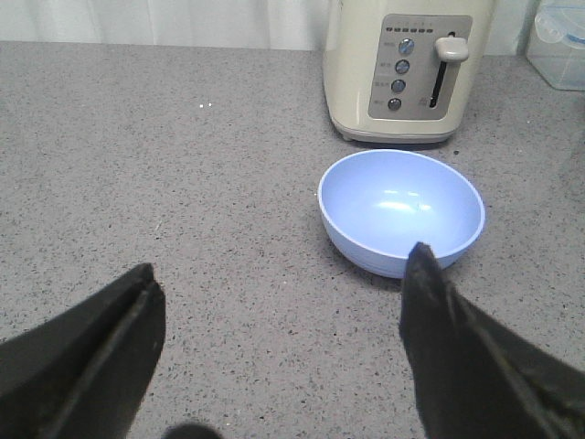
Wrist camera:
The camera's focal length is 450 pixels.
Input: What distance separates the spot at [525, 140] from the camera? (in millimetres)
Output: approximately 538 mm
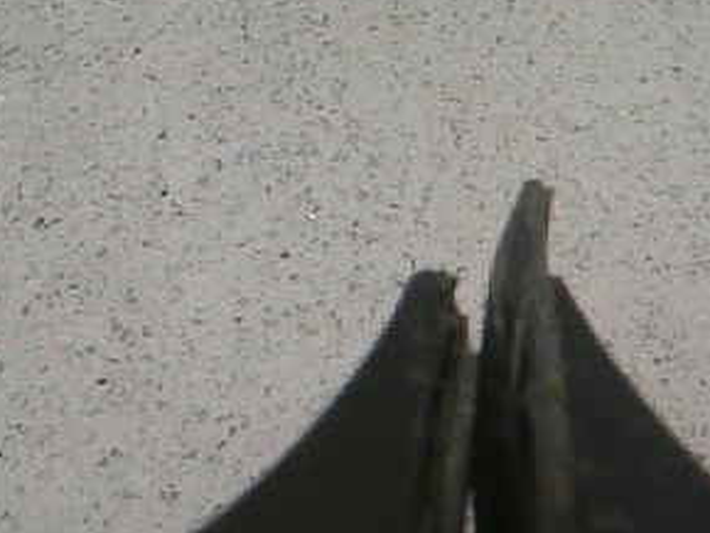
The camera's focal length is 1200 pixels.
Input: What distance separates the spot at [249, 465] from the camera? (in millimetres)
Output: approximately 311 mm
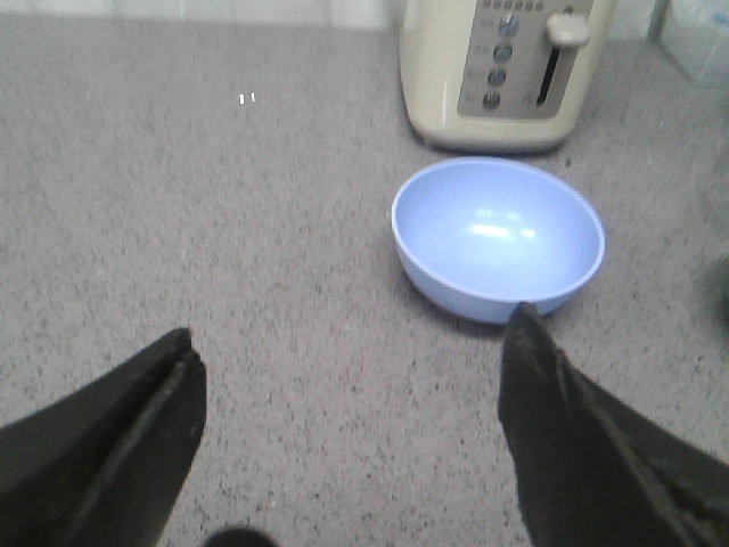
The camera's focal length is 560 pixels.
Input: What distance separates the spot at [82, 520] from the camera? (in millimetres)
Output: approximately 71 mm
